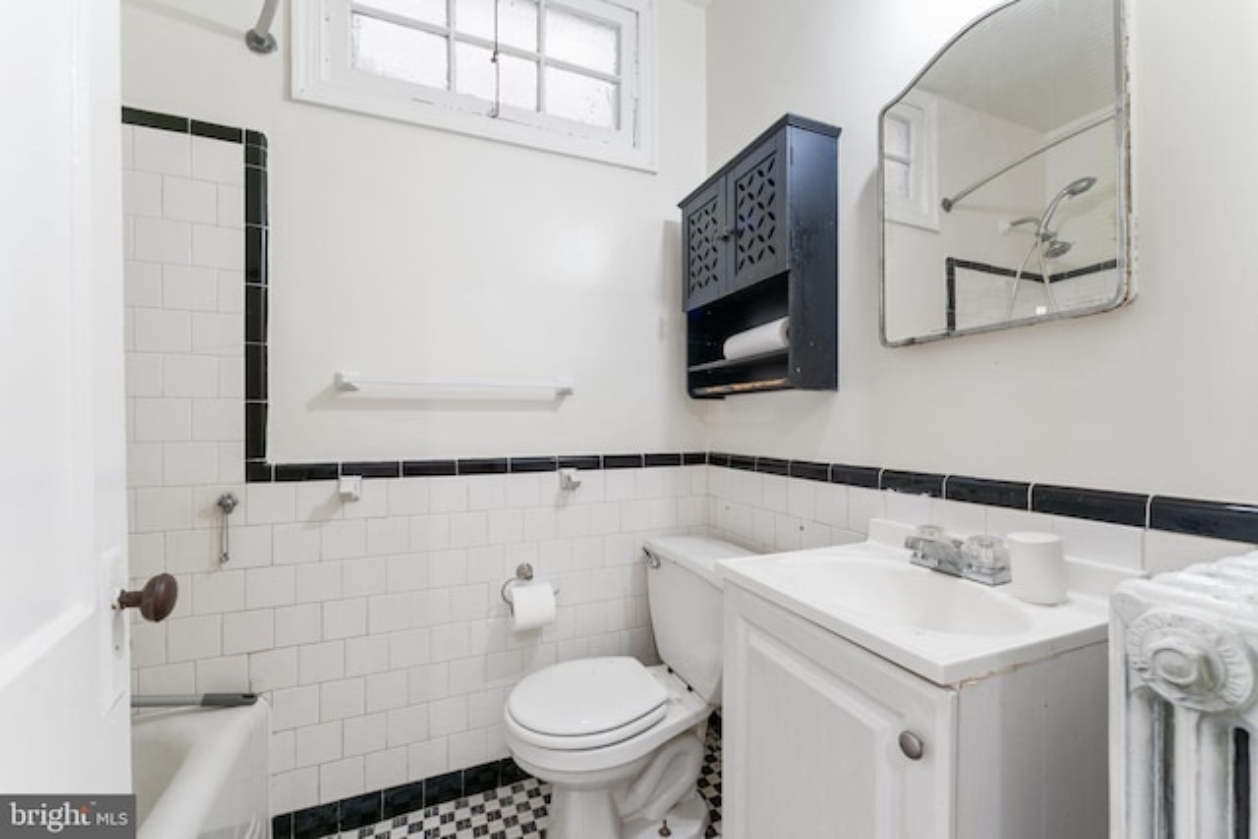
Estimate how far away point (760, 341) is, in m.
1.496
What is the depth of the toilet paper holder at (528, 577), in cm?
166.8
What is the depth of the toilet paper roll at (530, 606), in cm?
158.7
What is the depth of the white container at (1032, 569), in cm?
86.1
